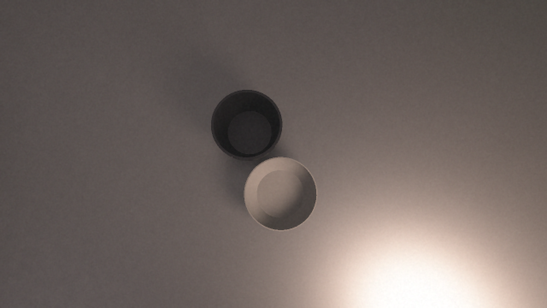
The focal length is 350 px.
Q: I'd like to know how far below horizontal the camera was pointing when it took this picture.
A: Around 83 deg
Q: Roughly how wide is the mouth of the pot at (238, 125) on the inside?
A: Around 4 inches
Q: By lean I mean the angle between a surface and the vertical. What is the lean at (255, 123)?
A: Around 90 deg
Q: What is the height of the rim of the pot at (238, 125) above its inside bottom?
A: Around 3 inches
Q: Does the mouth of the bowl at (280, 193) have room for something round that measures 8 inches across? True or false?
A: False
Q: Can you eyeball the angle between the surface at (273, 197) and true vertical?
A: Around 90 deg
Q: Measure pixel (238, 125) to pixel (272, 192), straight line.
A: Around 5 inches
